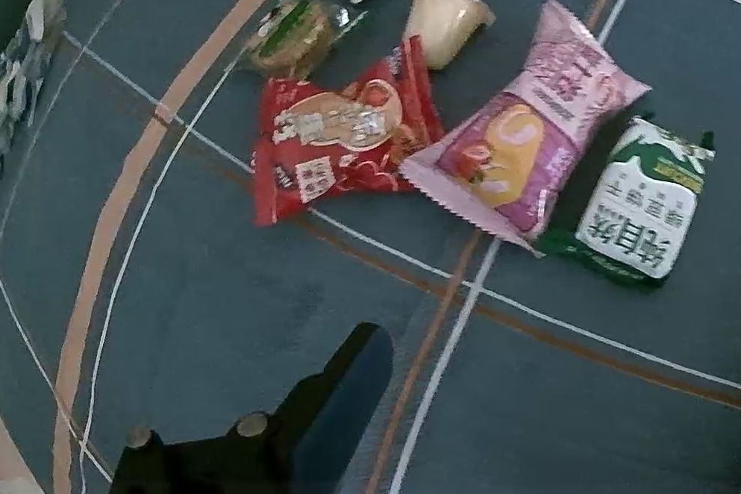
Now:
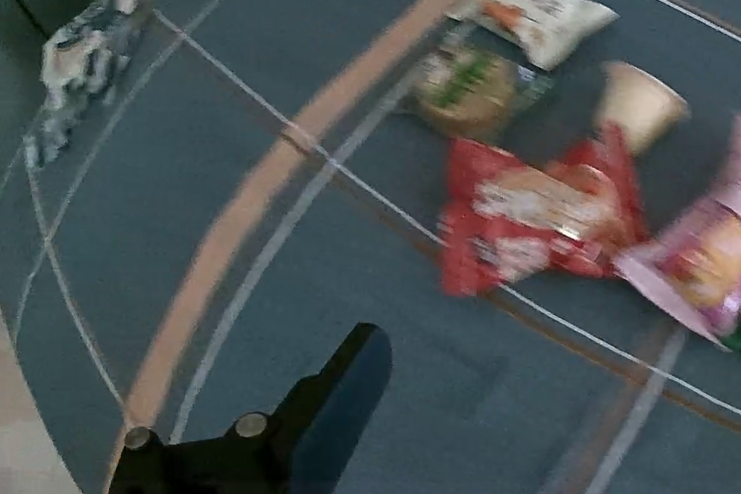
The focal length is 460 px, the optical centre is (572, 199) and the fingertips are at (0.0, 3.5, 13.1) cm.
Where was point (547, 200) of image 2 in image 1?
[331, 117]
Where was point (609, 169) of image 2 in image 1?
[398, 79]
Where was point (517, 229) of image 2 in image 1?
[306, 150]
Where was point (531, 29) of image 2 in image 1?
out of view
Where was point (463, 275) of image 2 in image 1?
[269, 204]
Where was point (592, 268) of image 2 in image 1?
[387, 180]
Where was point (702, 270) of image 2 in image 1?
[487, 164]
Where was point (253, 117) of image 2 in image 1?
[133, 107]
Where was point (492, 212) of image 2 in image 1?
[284, 138]
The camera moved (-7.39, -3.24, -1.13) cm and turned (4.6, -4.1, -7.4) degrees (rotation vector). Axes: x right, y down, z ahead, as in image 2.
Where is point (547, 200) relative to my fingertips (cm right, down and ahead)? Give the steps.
Same point in image 1: (331, 117)
Lens distortion: too large to triangulate
Depth ~ 19.2 cm
Right of the camera = (x - centre x) * depth / focal length = (547 - 572) * 19.2 / 460 = -1.0 cm
Down from the camera = (y - centre y) * depth / focal length = (200 - 199) * 19.2 / 460 = 0.0 cm
From the fingertips = (right, down, depth) - fingertips = (-1.0, 0.0, 19.2) - (0.0, 3.5, 13.1) = (-1.0, -3.5, 6.1) cm
Would closing now pinch that exact spot? no
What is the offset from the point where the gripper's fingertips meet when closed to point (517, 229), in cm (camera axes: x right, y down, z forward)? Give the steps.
Same point in image 1: (306, 150)
Lens distortion: too large to triangulate
Depth ~ 19.0 cm
Right of the camera = (x - centre x) * depth / focal length = (517 - 572) * 19.0 / 460 = -2.3 cm
Down from the camera = (y - centre y) * depth / focal length = (229 - 199) * 19.0 / 460 = 1.2 cm
From the fingertips = (right, down, depth) - fingertips = (-2.3, 1.2, 19.0) - (0.0, 3.5, 13.1) = (-2.3, -2.3, 5.9) cm
Would closing now pinch that exact spot? no
